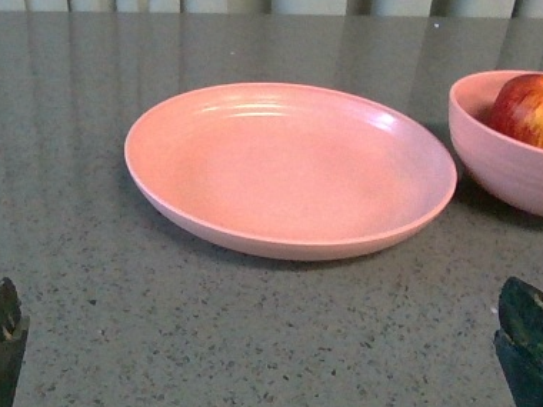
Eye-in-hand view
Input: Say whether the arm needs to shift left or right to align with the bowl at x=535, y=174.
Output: Right.
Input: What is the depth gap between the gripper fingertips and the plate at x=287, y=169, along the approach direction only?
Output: 240 millimetres along the approach axis.
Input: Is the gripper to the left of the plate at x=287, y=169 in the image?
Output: Yes
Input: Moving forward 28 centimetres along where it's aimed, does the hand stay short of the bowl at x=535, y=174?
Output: No
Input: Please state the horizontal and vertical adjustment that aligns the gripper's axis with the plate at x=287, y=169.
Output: It's 49 millimetres right and 115 millimetres down.
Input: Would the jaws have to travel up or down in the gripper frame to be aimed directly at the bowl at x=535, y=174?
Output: Shift down.
